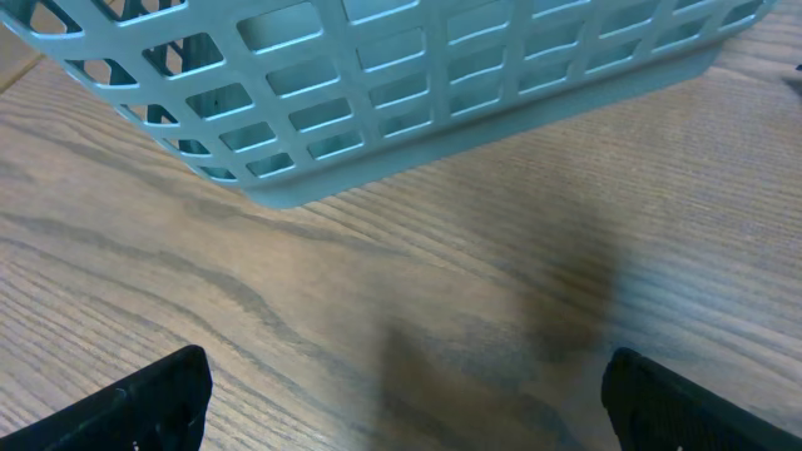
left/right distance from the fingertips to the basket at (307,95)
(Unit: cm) left by 3.8
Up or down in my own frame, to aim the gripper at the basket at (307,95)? up
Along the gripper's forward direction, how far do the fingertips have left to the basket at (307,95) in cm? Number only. 9.8
